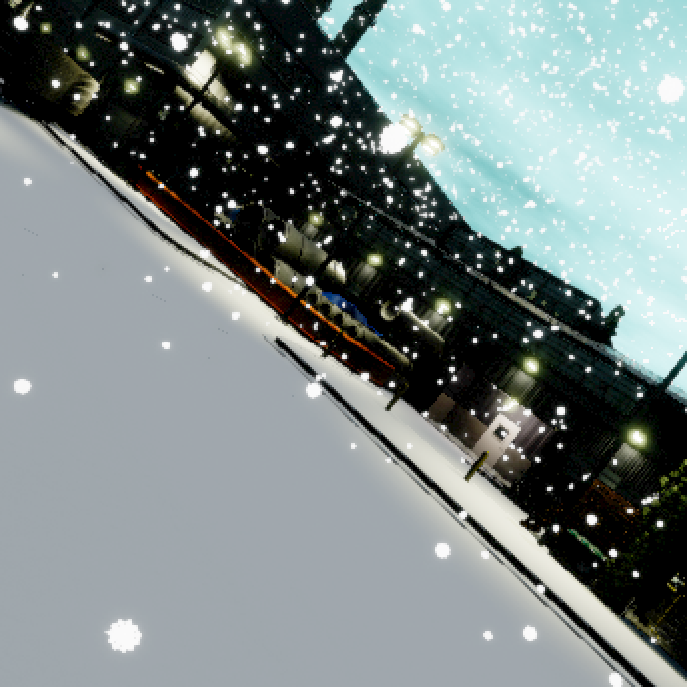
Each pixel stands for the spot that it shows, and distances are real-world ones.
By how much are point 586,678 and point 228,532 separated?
7664 mm

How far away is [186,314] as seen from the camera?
52.1ft

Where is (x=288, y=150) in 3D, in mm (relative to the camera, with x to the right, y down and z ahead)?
(-3620, -13247, 44445)

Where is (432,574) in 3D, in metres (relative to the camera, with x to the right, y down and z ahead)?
(1.47, 3.74, 10.23)

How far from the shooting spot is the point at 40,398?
6.78 metres

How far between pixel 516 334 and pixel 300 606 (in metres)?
27.2

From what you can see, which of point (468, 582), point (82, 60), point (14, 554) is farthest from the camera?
point (82, 60)

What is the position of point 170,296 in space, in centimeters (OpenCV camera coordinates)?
(-432, -118, 1658)

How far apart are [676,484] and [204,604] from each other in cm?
1587

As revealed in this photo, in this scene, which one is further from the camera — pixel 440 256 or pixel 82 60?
pixel 82 60

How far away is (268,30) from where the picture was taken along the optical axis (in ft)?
130

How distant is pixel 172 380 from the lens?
1034 centimetres

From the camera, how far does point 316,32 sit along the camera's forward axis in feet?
136

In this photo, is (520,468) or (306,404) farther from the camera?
(520,468)

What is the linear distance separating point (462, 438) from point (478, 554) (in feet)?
65.7

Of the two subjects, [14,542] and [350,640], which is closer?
[14,542]

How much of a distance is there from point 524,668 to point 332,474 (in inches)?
176

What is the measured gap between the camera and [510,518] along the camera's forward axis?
19.8 metres

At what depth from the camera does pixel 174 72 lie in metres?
36.5

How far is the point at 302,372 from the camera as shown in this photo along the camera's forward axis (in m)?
19.5

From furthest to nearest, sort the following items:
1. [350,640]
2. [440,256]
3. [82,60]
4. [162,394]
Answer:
[82,60]
[440,256]
[162,394]
[350,640]

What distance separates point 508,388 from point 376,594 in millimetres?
24212

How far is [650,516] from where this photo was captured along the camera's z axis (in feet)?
56.6
